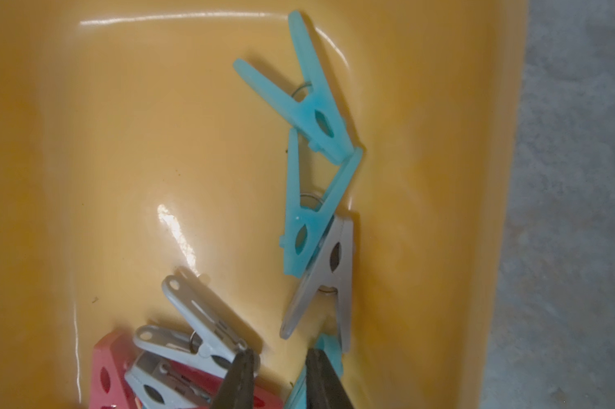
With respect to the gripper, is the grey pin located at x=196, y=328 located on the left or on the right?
left
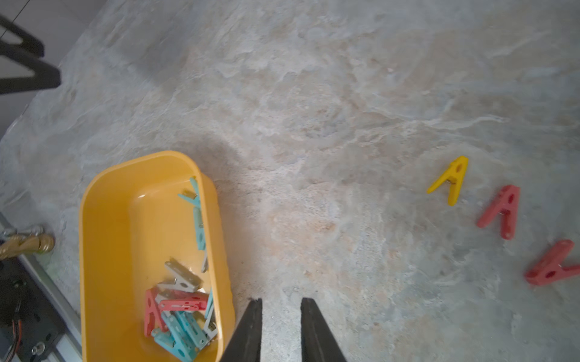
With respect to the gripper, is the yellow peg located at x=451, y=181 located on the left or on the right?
right
